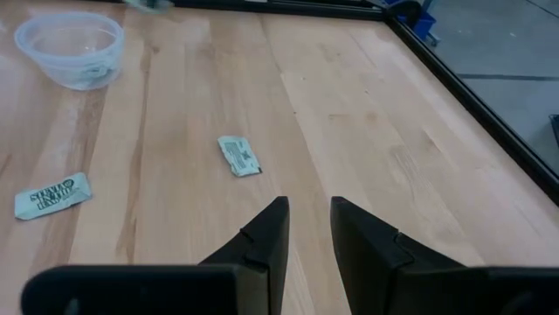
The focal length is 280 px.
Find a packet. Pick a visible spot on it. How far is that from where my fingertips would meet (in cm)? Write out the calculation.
Where the fingertips would meet: pixel (308, 207), depth ≈ 10.9 cm
Packet: pixel (239, 157), depth ≈ 31.6 cm
Ahead = object depth - fingertip depth = 31.6 - 10.9 = 20.7 cm
Right of the fingertips ≈ -5.6 cm
Down from the fingertips ≈ -2.0 cm
Distance = sqrt(ahead^2 + right^2 + down^2) = sqrt(20.7^2 + (-5.6)^2 + (-2.0)^2) = 21.5 cm
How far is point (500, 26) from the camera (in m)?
3.269
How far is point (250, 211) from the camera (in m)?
0.277
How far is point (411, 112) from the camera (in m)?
0.432
